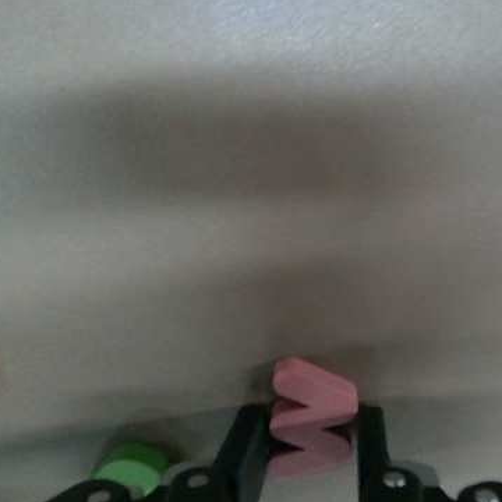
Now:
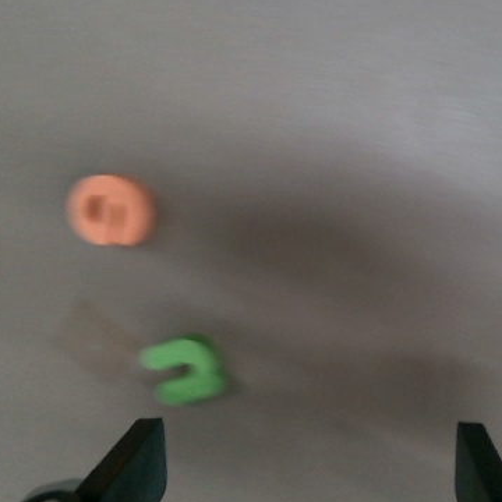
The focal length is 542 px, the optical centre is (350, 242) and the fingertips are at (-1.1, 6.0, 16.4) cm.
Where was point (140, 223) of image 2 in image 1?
out of view
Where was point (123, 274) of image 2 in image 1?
out of view
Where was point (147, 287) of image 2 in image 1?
[28, 435]
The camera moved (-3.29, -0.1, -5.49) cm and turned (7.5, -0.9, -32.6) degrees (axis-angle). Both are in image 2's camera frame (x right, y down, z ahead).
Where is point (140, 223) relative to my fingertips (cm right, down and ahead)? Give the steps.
Match in image 1: out of view, so can't triangulate
Depth by eye ≈ 19.2 cm
Right of the camera = (x − centre x) × depth / focal length = (140 − 350) × 19.2 / 542 = -7.4 cm
Down from the camera = (y − centre y) × depth / focal length = (223 − 242) × 19.2 / 542 = -0.7 cm
From the fingertips = (right, down, depth) − fingertips = (-7.4, -0.7, 19.2) − (-1.1, 6.0, 16.4) = (-6.3, -6.7, 2.8) cm
Is that point where the fingertips would close? no
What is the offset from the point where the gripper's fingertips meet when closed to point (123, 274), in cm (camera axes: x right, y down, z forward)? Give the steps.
Match in image 1: out of view, so can't triangulate
Depth by eye ≈ 20.1 cm
Right of the camera = (x − centre x) × depth / focal length = (123 − 350) × 20.1 / 542 = -8.4 cm
Down from the camera = (y − centre y) × depth / focal length = (274 − 242) × 20.1 / 542 = 1.2 cm
From the fingertips = (right, down, depth) − fingertips = (-8.4, 1.2, 20.1) − (-1.1, 6.0, 16.4) = (-7.3, -4.8, 3.7) cm
Is that point where the fingertips would close? no
